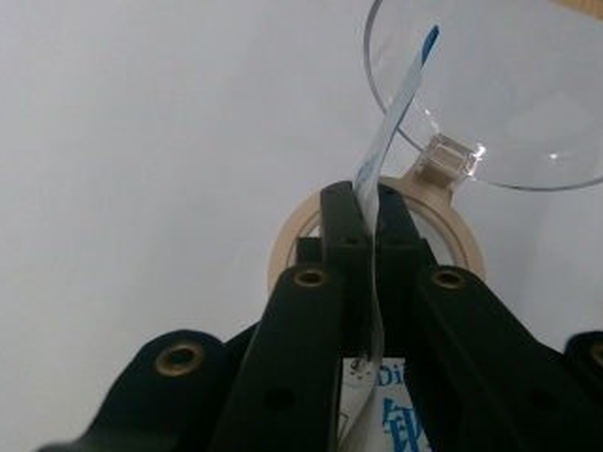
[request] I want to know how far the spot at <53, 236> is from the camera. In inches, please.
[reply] Close to 10.1 in.
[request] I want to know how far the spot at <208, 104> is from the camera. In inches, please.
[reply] Close to 10.6 in.
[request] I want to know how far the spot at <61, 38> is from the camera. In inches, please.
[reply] Close to 11.2 in.
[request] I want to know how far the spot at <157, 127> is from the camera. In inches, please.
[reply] Close to 10.5 in.
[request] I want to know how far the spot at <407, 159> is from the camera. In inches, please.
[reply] Close to 10.0 in.
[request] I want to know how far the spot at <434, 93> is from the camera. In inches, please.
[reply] Close to 10.3 in.
